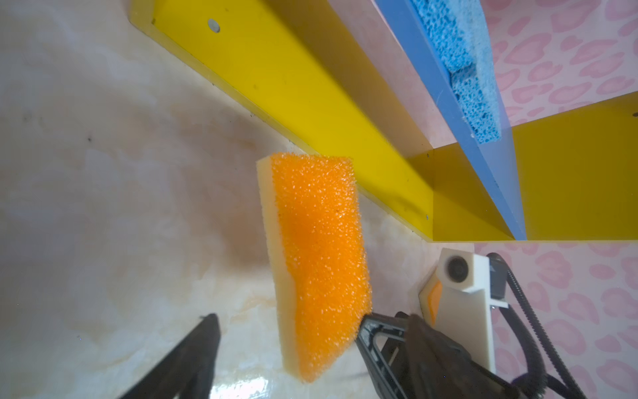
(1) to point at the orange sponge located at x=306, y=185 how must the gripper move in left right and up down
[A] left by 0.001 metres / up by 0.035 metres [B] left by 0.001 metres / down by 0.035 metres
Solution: [A] left by 0.001 metres / up by 0.035 metres
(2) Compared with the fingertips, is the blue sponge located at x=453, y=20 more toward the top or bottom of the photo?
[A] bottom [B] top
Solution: [B] top
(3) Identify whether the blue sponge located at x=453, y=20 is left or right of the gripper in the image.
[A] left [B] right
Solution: [B] right
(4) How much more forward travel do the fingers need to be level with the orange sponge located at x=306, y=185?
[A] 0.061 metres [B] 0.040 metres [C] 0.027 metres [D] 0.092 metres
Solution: [A] 0.061 metres
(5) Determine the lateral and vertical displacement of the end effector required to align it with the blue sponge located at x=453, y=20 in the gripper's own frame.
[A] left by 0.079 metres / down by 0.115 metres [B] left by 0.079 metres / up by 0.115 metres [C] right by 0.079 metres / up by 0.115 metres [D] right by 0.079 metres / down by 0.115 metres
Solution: [C] right by 0.079 metres / up by 0.115 metres
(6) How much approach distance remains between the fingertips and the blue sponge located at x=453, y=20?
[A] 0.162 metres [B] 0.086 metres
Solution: [B] 0.086 metres
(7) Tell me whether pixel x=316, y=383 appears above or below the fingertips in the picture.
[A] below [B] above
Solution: [A] below
